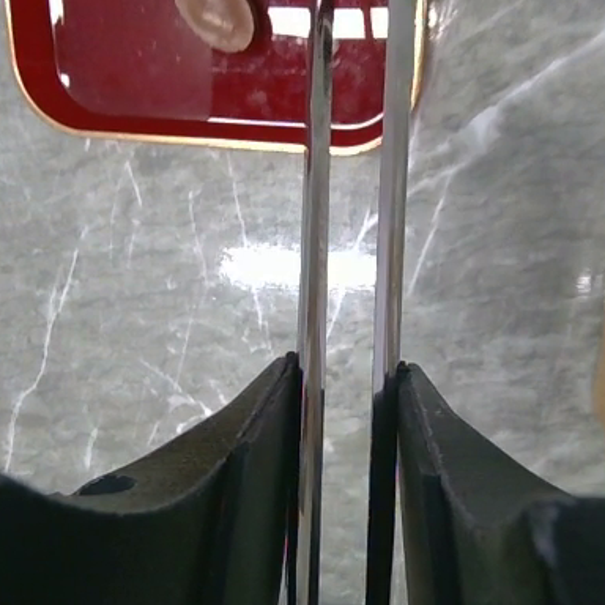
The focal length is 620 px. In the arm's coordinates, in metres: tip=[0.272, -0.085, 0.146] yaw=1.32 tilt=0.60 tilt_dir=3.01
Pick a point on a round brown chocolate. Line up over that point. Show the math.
Round brown chocolate: at (213, 5)
Going straight down, the gripper lands at: (388, 254)
Error right in the image ≈ -0.067 m
Error up in the image ≈ 0.101 m
Image right, in the arm's axes = (cos(yaw), sin(yaw)) = (cos(1.32), sin(1.32)) = (0.248, 0.969)
Image up, in the arm's axes = (-sin(yaw), cos(yaw)) = (-0.969, 0.248)
Move = error right × image right + error up × image up = -0.067 × (0.248, 0.969) + 0.101 × (-0.969, 0.248) = (-0.114, -0.040) m
New position = tip + move = (0.272, -0.085) + (-0.114, -0.040) = (0.158, -0.125) m
Distance to move = √((-0.114)² + (-0.040)²) = 0.121 m
Lined up already (within 0.02 m)? 0.121 ≥ 0.02, so no
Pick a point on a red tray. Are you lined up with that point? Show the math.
Red tray: at (109, 63)
Going straight down, the gripper lands at: (388, 254)
Error right in the image ≈ -0.121 m
Error up in the image ≈ 0.082 m
Image right, in the arm's axes = (cos(yaw), sin(yaw)) = (cos(1.32), sin(1.32)) = (0.248, 0.969)
Image up, in the arm's axes = (-sin(yaw), cos(yaw)) = (-0.969, 0.248)
Move = error right × image right + error up × image up = -0.121 × (0.248, 0.969) + 0.082 × (-0.969, 0.248) = (-0.109, -0.097) m
New position = tip + move = (0.272, -0.085) + (-0.109, -0.097) = (0.163, -0.182) m
Distance to move = √((-0.109)² + (-0.097)²) = 0.146 m
Lined up (within 0.02 m)? 0.146 ≥ 0.02, so no
